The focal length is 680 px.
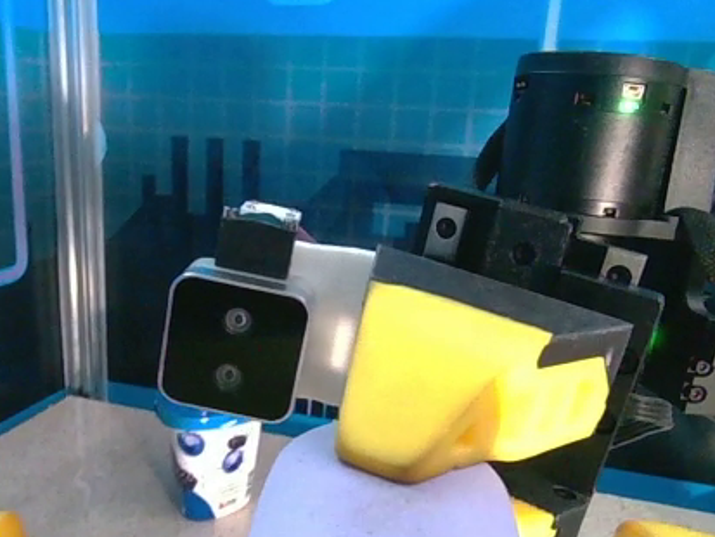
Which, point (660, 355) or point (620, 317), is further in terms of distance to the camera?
point (660, 355)

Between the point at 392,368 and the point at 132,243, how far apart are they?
2.381ft

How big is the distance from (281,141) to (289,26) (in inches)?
4.51

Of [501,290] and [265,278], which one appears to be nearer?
[501,290]

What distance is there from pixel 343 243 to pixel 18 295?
0.363m

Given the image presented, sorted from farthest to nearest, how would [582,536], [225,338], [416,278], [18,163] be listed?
1. [18,163]
2. [582,536]
3. [225,338]
4. [416,278]

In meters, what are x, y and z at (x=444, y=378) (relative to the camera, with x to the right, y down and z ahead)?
(0.014, 0.019, 0.114)

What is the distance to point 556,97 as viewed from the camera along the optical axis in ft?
0.752

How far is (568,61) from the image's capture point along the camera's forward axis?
226 millimetres

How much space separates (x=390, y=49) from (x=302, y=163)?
145 mm

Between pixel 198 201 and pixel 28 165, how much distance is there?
7.33 inches

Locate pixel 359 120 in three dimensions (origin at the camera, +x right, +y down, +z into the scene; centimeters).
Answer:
(0.1, -15.0, 70.1)

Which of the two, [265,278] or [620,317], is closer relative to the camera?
[620,317]

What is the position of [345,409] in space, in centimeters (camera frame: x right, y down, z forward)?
(-0.2, 2.4, 11.2)

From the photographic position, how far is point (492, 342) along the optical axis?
11.7 centimetres

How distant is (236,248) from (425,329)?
95 mm

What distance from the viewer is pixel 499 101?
2.189ft

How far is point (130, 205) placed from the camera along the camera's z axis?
2.551ft

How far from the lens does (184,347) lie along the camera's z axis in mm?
194

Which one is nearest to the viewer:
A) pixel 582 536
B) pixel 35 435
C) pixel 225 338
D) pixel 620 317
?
pixel 620 317

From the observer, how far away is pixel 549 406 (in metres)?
0.128

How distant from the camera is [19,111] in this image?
27.26 inches

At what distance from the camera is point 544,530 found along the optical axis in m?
0.148
